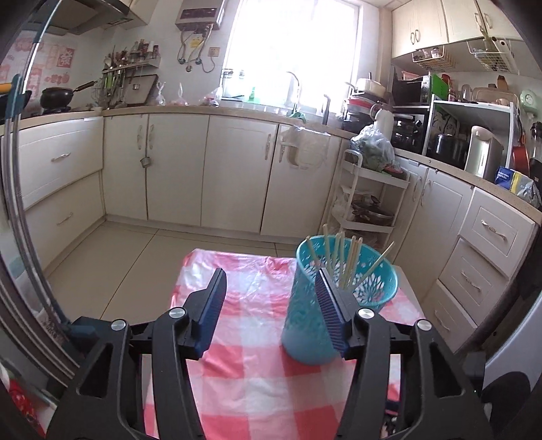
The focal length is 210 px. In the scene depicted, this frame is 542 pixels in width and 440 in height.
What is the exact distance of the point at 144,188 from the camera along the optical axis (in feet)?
3.606

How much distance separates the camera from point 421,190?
2.845ft

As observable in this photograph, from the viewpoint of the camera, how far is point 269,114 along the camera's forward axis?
3.277 feet

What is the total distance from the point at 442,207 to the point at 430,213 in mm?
85

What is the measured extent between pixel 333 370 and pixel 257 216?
1.047 m

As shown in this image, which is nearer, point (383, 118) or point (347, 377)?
point (347, 377)

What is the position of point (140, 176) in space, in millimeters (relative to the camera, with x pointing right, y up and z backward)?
(-771, 261, -1061)

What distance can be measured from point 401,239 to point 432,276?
31.4 cm

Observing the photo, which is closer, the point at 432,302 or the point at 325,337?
the point at 325,337

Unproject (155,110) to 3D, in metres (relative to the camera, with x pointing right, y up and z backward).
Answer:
(-0.633, 0.610, -0.914)

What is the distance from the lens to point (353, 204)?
1.069m

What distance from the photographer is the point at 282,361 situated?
249 mm

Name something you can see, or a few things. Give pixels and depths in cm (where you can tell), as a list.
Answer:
- white trolley (369, 196): 111.9 cm
- bright window (292, 50)

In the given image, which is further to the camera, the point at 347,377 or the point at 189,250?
the point at 189,250

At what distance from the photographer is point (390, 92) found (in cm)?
108.9

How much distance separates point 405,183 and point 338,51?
134.2 centimetres

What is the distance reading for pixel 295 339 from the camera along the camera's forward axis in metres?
0.240

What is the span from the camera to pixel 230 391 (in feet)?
0.628
